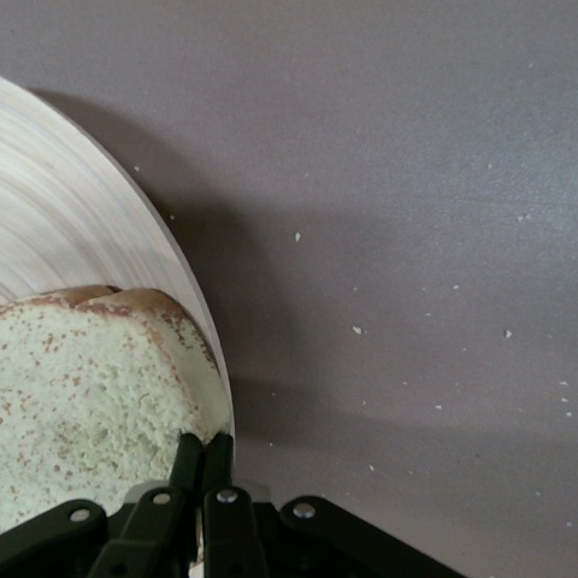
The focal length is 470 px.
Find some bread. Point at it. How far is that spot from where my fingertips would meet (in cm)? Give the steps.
Where the fingertips would meet: at (205, 460), depth ≈ 16.4 cm
Bread: at (66, 394), depth ≈ 16.6 cm
Forward = object depth - fingertip depth = 16.6 - 16.4 = 0.2 cm
Right of the fingertips ≈ -5.0 cm
Down from the fingertips ≈ -2.3 cm
Straight-line distance = sqrt(forward^2 + right^2 + down^2) = sqrt(0.2^2 + (-5.0)^2 + (-2.3)^2) = 5.5 cm
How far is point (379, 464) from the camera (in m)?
0.198
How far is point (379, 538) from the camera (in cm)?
9.8
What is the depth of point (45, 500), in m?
0.178
